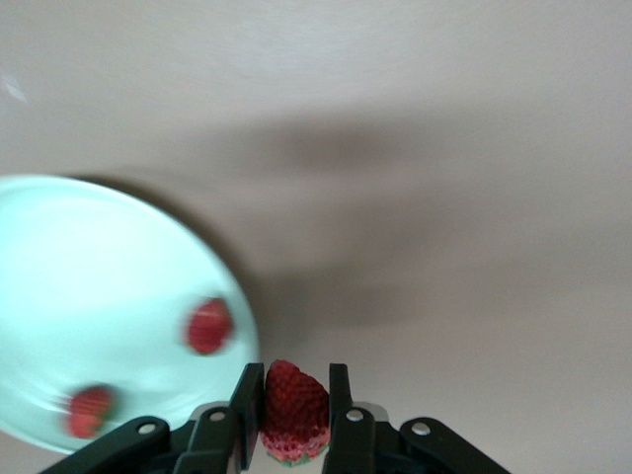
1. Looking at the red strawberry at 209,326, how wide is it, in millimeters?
23 millimeters
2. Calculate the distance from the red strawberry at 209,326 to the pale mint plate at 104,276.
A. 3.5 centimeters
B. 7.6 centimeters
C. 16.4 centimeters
B. 7.6 centimeters
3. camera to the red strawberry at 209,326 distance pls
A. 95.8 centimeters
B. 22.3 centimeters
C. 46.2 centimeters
B. 22.3 centimeters
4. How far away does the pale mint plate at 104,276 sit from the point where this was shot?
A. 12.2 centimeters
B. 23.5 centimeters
B. 23.5 centimeters
